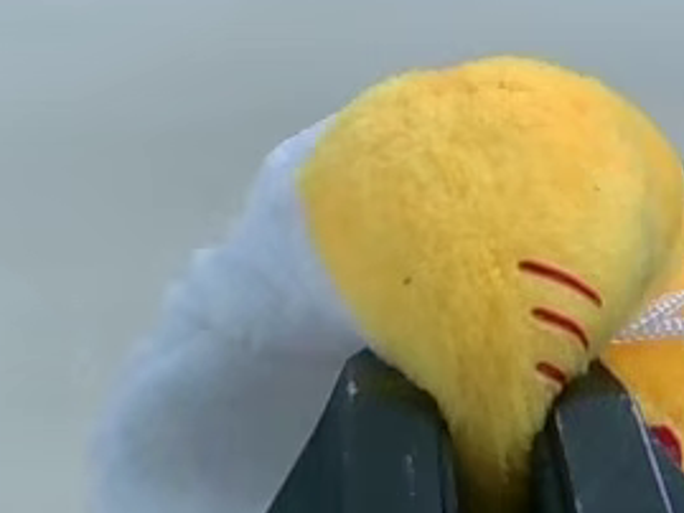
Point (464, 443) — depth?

7.5 cm

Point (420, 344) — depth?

7.6 cm

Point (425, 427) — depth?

7.1 cm

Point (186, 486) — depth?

11.2 cm

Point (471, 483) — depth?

7.5 cm

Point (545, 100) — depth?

9.1 cm

